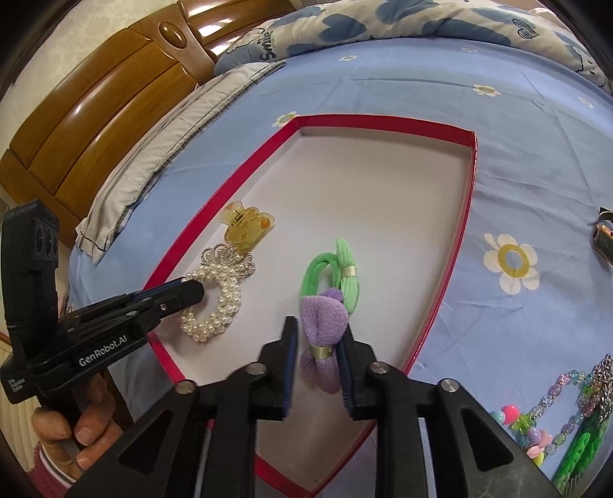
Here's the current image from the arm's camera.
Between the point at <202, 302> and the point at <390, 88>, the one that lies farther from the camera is the point at <390, 88>.
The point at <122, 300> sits fifteen centimetres from the camera.
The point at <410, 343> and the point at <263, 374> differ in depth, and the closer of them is the point at <263, 374>.
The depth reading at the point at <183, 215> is twenty-seven centimetres.
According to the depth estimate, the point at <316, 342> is ten centimetres from the camera.
